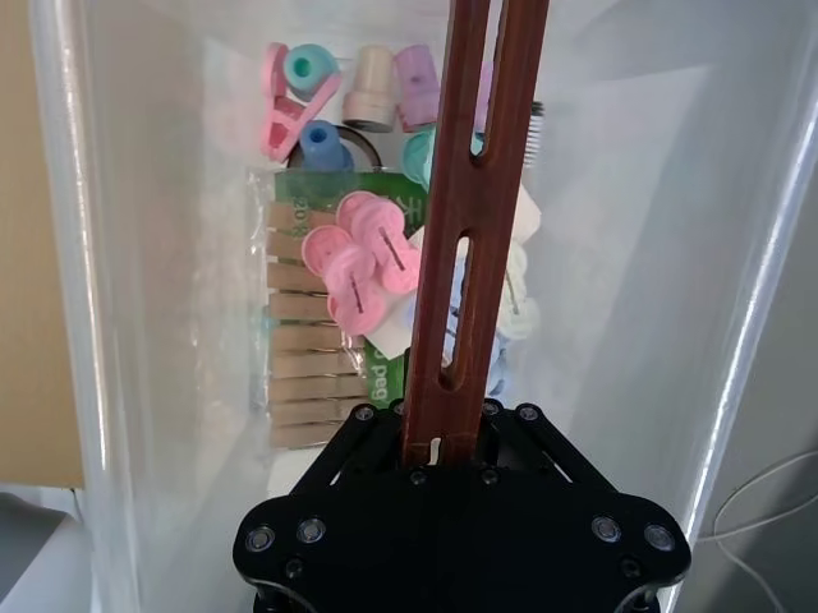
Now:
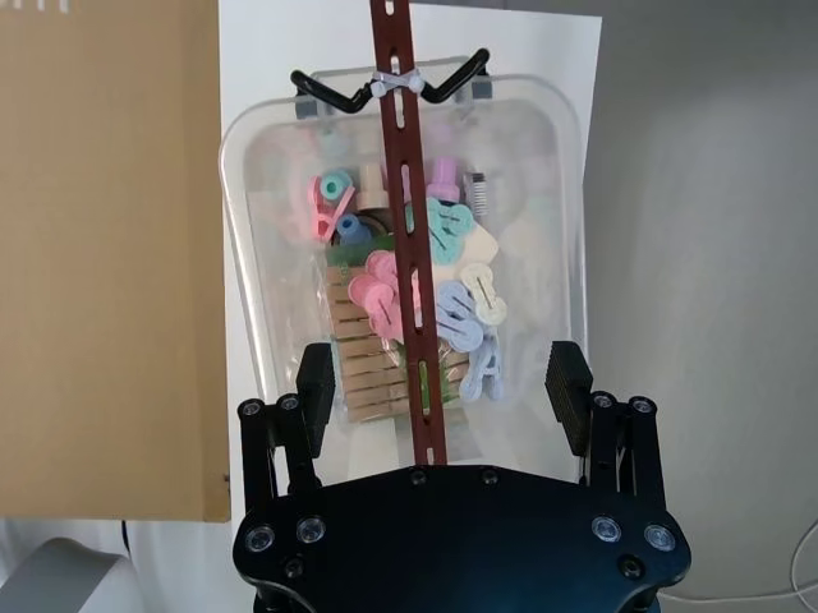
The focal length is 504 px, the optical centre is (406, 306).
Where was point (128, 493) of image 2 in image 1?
[69, 464]
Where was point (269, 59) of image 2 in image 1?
out of view
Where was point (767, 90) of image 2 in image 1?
out of view
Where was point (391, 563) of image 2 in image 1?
on the gripper
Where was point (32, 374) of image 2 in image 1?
out of view
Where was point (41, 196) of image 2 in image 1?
out of view
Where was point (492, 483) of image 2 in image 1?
on the gripper
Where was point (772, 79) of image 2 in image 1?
out of view
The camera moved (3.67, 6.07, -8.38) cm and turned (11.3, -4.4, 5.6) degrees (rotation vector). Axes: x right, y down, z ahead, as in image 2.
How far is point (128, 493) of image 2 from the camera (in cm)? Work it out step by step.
In image 1: (69, 464)
Lens distortion: small
With the camera's turn undone = (69, 464) rotated by (-11.3, 4.4, -5.6) degrees = (117, 604)
Parallax in y = 604 - 493 = 111 px
Pixels from centre = 604 - 306 = 298 px
Depth = (focal length × move down - pixels from centre × move ahead) / parallax = (504 × 6.07 - 298 × (-8.38)) / 111 = (3059.28 - (-2497.24)) / 111 = 5556.52 / 111 = 50.1 cm
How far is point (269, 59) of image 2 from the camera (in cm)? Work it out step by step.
In image 1: out of view, so can't triangulate
Estimated depth ≈ 38.7 cm
